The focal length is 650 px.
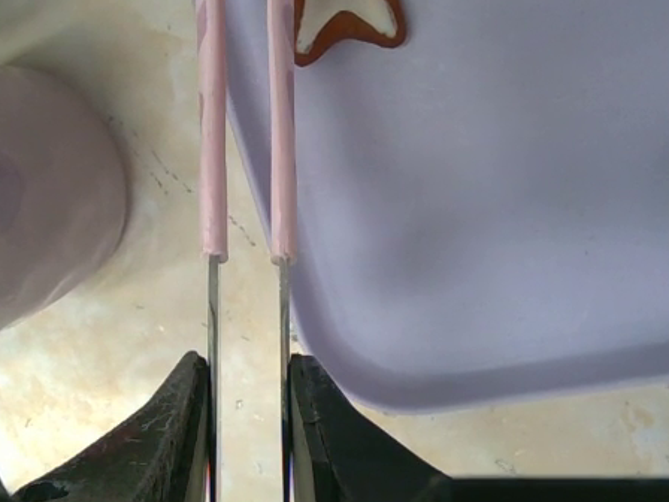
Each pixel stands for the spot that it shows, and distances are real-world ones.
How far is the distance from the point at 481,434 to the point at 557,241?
7.1 centimetres

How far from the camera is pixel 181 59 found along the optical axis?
21.1cm

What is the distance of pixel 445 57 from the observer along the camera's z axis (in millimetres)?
191

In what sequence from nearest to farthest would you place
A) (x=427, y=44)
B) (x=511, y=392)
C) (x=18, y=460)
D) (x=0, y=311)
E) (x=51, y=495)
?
(x=51, y=495)
(x=0, y=311)
(x=427, y=44)
(x=511, y=392)
(x=18, y=460)

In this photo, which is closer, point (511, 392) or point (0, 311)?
point (0, 311)

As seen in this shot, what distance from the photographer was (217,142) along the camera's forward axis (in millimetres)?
129

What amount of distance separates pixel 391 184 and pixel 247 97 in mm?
53

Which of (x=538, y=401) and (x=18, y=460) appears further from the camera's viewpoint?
(x=18, y=460)

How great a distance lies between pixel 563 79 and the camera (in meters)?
0.19

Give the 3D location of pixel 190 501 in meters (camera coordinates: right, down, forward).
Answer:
(-0.018, 0.030, 0.076)

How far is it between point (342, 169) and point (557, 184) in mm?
63

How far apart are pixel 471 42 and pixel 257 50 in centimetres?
6.4

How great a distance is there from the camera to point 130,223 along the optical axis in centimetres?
23.1

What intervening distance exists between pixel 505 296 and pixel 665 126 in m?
0.06

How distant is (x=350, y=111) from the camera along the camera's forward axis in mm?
201

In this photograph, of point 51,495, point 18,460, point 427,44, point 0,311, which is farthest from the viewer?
point 18,460

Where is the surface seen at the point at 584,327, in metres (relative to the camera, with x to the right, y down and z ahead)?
(0.075, 0.024, 0.203)

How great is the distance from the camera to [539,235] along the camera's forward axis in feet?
0.65

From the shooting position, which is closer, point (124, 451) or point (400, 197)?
point (124, 451)

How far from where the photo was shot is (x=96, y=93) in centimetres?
22.1

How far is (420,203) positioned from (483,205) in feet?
0.06

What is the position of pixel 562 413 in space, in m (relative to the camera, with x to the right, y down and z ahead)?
(0.073, 0.052, 0.213)

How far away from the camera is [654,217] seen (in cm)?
19.0
